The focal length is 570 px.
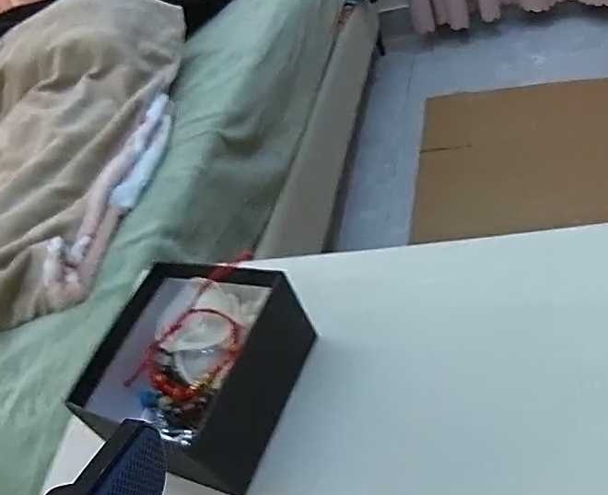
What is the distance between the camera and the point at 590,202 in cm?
93.3

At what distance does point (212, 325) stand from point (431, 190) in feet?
2.838

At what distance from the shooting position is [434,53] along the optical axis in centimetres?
157.7

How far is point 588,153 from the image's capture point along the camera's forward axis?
1026mm

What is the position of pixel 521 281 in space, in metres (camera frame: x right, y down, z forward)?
(0.129, 0.020, 0.319)

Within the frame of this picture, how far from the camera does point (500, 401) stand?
0.270 meters

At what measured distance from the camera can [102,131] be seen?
0.637 meters

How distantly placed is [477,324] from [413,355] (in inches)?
1.61

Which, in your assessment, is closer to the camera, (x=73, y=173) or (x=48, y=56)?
(x=73, y=173)

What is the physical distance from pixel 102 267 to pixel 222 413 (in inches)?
11.32

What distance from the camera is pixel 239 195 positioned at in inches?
27.04

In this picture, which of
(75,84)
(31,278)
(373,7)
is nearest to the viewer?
(31,278)

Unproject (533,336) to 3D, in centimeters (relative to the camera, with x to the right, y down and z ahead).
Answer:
(12.4, 4.9, 28.8)

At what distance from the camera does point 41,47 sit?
706mm

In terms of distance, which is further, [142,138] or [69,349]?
[142,138]

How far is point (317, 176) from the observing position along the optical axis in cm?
94.2

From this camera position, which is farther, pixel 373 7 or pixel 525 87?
pixel 373 7

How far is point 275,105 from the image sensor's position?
32.16 inches

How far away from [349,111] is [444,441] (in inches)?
39.29

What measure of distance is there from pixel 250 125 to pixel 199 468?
54.2cm

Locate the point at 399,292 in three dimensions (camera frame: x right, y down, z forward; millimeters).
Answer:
(59, 28, 350)

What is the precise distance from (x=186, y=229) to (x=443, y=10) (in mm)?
1274

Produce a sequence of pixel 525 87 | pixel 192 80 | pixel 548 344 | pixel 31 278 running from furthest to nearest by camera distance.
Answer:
pixel 525 87
pixel 192 80
pixel 31 278
pixel 548 344
